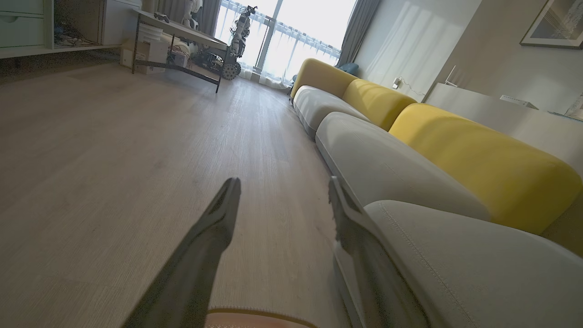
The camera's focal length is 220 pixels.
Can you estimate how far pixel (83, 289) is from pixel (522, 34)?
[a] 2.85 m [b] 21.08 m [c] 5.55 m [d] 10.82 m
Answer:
[a]
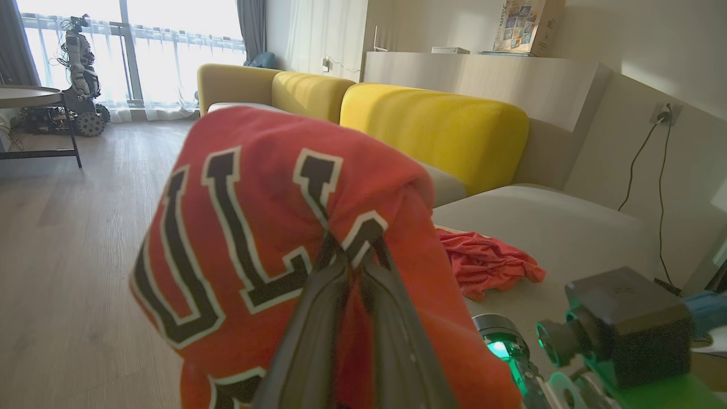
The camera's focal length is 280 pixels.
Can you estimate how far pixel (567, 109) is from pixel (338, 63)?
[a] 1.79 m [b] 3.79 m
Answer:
[a]
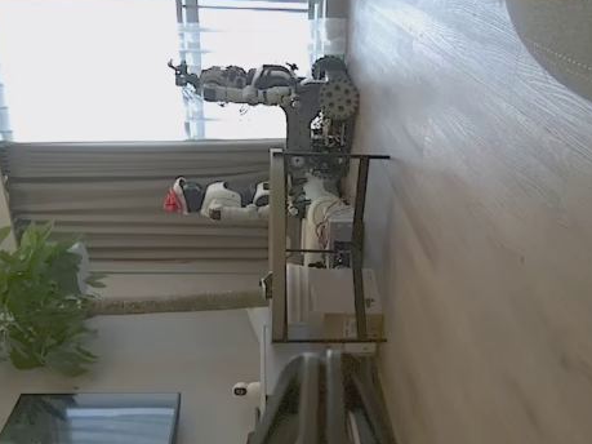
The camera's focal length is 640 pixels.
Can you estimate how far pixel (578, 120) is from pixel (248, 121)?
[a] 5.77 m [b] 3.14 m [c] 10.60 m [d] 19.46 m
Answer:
[b]
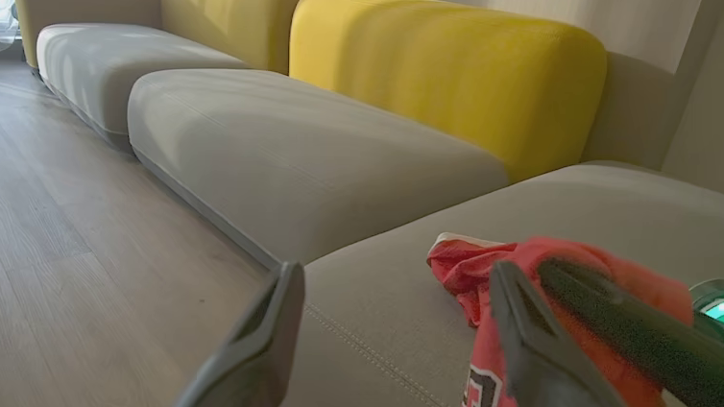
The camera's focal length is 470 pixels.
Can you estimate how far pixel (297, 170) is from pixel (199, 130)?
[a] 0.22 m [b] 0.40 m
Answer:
[b]
